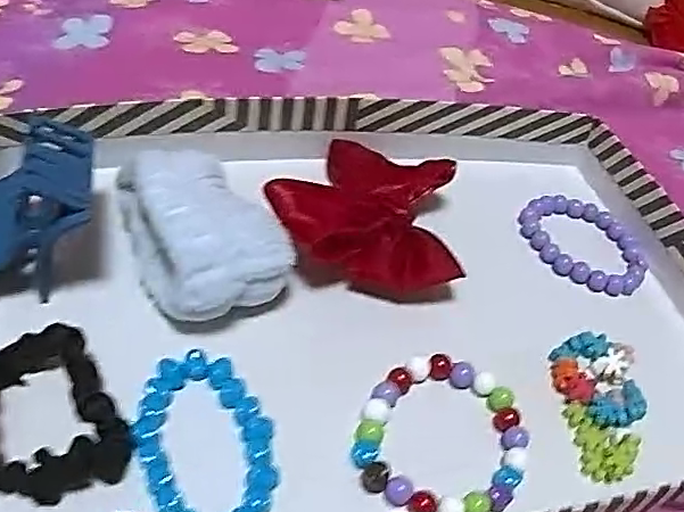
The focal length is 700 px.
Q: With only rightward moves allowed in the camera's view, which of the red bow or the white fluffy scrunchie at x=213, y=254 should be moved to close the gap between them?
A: The white fluffy scrunchie.
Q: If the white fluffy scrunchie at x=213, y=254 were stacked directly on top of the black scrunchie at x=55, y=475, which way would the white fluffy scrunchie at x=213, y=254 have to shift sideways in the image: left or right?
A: Left.
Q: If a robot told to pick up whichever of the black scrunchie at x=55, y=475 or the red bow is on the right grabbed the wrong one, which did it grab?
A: The black scrunchie.
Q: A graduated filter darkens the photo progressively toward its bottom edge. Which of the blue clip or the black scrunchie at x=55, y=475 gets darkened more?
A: The black scrunchie.
